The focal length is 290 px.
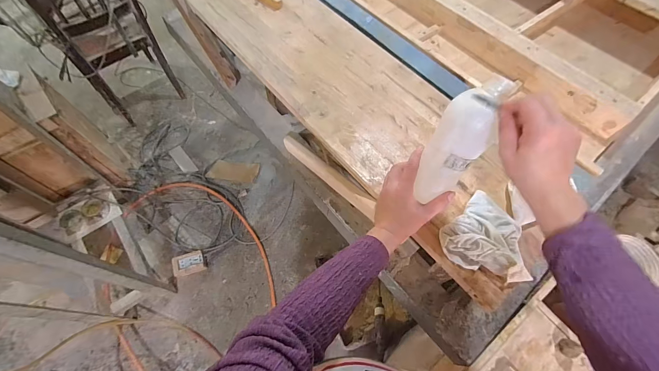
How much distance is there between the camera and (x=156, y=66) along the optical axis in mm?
1947

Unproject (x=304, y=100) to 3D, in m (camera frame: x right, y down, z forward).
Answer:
(-0.056, -0.186, 0.633)

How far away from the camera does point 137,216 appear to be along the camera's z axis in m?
1.379

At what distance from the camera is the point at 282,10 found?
797 mm

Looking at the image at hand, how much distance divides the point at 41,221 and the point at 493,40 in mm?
1804

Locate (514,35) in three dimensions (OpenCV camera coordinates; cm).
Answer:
(57.8, -46.7, 90.5)

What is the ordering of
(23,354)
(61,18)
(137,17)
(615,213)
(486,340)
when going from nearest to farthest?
1. (486,340)
2. (23,354)
3. (61,18)
4. (137,17)
5. (615,213)

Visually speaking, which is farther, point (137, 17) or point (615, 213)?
point (615, 213)

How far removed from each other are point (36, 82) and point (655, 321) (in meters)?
1.788

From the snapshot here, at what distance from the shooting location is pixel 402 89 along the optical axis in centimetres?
66.8

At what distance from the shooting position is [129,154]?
64.29 inches

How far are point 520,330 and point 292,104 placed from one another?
66.9 centimetres

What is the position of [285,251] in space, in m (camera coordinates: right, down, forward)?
(-0.213, 0.320, 1.403)

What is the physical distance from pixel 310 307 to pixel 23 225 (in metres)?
1.340

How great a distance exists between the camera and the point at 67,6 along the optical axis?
1.261 meters

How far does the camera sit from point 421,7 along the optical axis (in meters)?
1.032

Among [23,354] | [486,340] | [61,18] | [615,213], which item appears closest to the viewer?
[486,340]

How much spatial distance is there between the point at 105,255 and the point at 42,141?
53.1 centimetres

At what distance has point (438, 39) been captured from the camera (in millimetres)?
1001

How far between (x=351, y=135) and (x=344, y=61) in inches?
9.05

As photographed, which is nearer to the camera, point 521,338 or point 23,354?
point 521,338

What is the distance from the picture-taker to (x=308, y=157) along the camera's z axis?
0.699m
